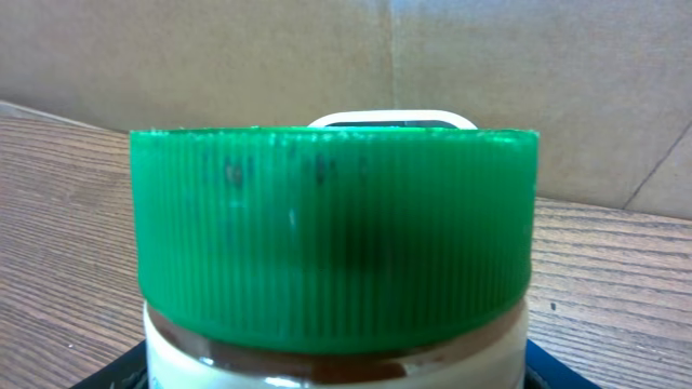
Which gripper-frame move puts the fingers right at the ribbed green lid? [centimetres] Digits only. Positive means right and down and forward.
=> (0, -4, -3)
